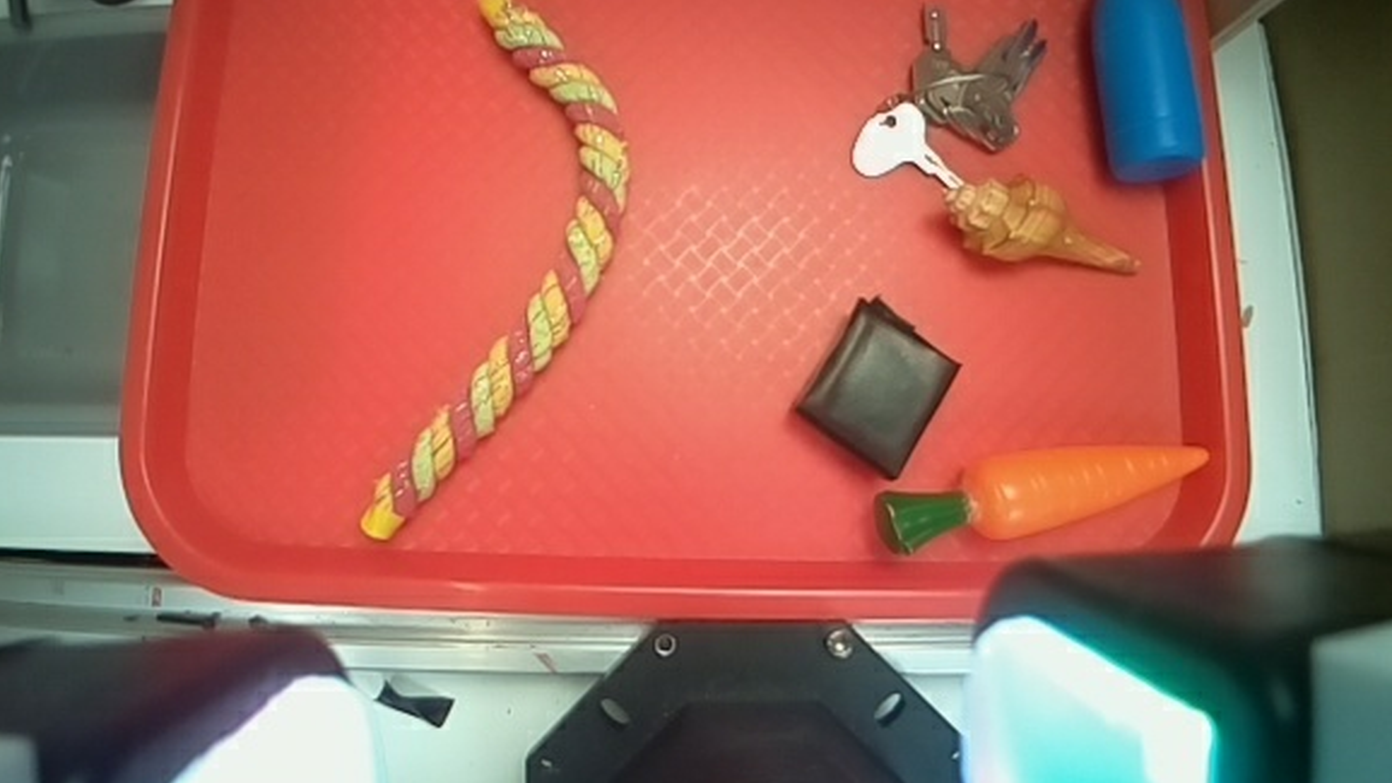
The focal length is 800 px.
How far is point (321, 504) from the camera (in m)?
0.290
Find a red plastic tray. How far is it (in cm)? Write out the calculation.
Pixel: (364, 177)
Edges: (145, 219), (1229, 233)
Apparent size = √((1229 - 145)² + (233 - 219)²) = 1084 px
Actual size ≈ 40.9 cm
Distance from the camera = focal length · actual size / apparent size = 800 · 40.9 / 1084 = 30.2 cm
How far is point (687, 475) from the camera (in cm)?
29.0
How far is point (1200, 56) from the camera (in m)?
0.293
